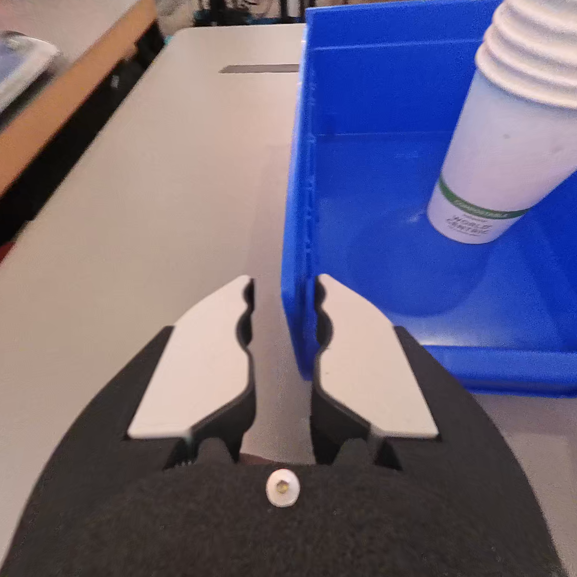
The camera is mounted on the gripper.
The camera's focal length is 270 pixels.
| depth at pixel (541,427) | 15.7 centimeters |
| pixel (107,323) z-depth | 21.1 centimeters |
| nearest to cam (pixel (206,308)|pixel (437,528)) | Pixel (437,528) |
